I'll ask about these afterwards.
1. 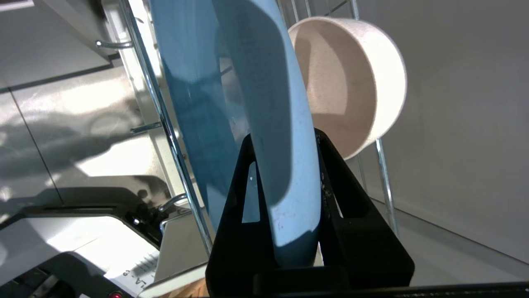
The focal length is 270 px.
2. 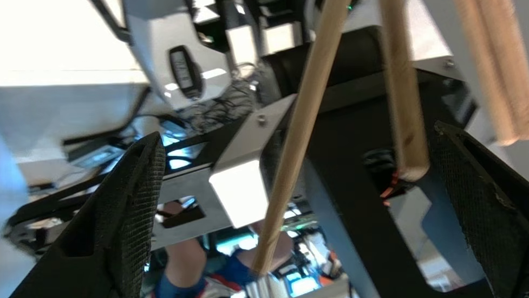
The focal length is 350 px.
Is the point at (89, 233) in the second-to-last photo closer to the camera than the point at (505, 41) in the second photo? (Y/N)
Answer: N
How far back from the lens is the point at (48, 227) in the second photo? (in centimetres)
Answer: 37.8 centimetres
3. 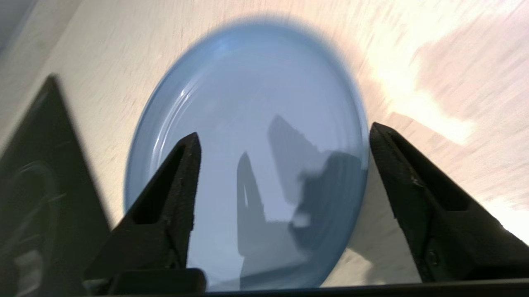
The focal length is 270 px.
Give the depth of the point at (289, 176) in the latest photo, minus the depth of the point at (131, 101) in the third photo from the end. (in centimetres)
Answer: -50.0 centimetres
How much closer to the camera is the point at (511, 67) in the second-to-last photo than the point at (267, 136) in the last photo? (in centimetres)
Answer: 9.3 centimetres
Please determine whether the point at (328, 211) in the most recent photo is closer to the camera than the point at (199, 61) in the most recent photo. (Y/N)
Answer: Y
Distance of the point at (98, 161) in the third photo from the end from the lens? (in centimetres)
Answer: 68.3 centimetres
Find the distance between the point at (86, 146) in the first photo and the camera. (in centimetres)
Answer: 67.2 centimetres
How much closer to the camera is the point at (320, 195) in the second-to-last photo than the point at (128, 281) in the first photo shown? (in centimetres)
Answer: 16.0 centimetres
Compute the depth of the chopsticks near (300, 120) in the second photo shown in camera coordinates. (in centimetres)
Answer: 10.8 centimetres
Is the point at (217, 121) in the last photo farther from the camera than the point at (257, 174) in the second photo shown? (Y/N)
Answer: N
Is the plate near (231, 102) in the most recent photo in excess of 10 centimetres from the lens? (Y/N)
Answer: Y
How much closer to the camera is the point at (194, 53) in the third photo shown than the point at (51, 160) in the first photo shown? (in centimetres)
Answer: 40.6 centimetres
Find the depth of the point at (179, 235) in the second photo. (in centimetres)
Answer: 41.6 centimetres
